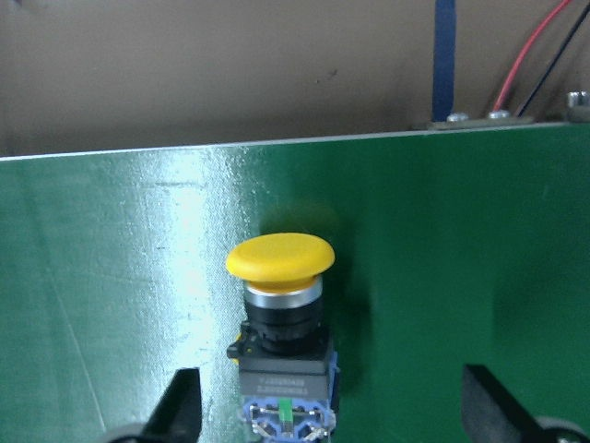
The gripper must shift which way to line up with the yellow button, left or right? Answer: left
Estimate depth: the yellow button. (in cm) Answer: 14.8
